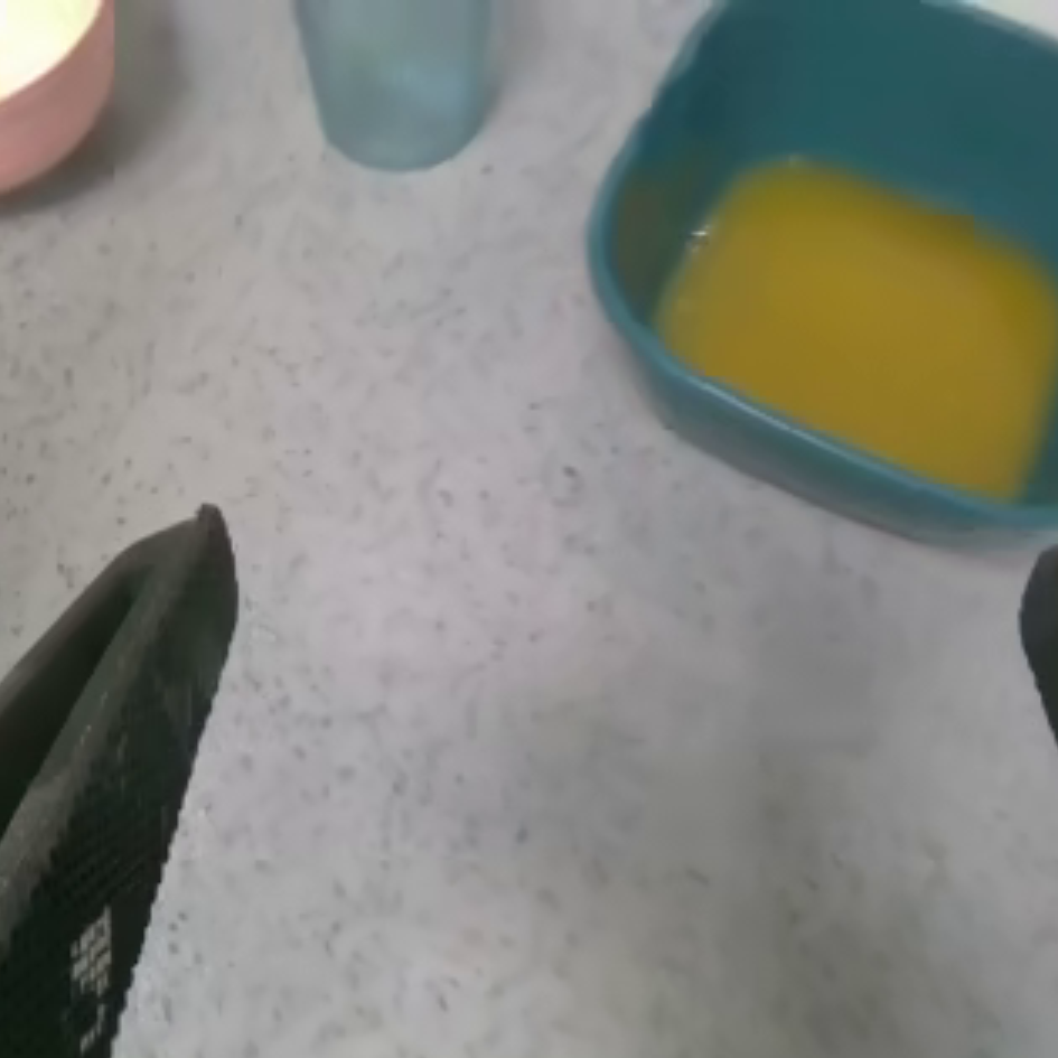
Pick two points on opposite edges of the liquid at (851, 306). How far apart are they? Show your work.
Physical size ≈ 15.7 cm
Edge pixels: (699, 240), (1053, 395)
Size in the image = √((1053 - 699)² + (395 - 240)²) = 386 px
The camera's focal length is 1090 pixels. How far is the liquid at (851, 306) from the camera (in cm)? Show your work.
Depth = focal length × physical size / size in the image = 1090 × 15.7 / 386 = 44.3 cm
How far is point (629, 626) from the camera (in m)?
0.396
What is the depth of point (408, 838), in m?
0.363
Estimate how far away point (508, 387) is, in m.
0.432
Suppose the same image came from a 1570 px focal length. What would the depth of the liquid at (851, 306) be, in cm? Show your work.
Depth = focal length × physical size / size in the image = 1570 × 15.7 / 386 = 63.9 cm
